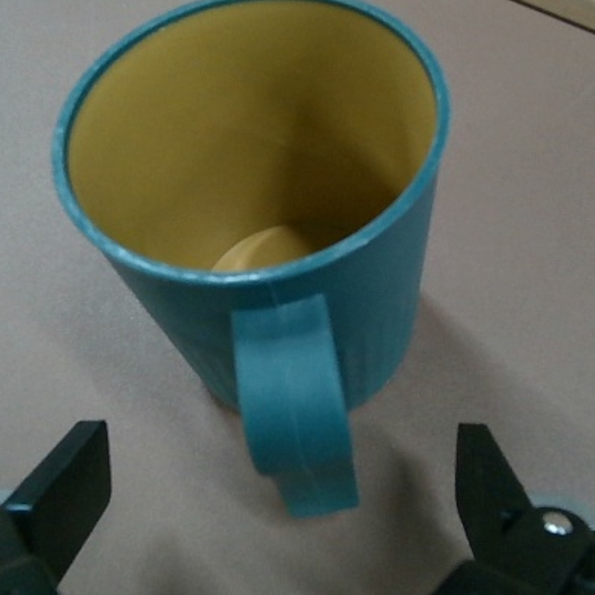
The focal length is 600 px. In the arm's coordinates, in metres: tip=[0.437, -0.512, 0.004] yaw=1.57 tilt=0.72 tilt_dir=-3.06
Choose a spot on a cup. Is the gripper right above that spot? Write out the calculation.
Cup: at (255, 165)
Spot straight below the gripper: (282, 457)
Offset right in the image ≈ -0.007 m
Offset up in the image ≈ 0.081 m
Image right, in the arm's axes = (cos(yaw), sin(yaw)) = (cos(1.57), sin(1.57)) = (0.001, 1.000)
Image up, in the arm's axes = (-sin(yaw), cos(yaw)) = (-1.000, 0.001)
Move = offset right × image right + offset up × image up = -0.007 × (0.001, 1.000) + 0.081 × (-1.000, 0.001) = (-0.081, -0.007) m
Target = tip + move = (0.437, -0.512) + (-0.081, -0.007) = (0.356, -0.519) m
Length of the move = √((-0.081)² + (-0.007)²) = 0.081 m
Lined up (within 0.02 m)? 0.081 ≥ 0.02, so no
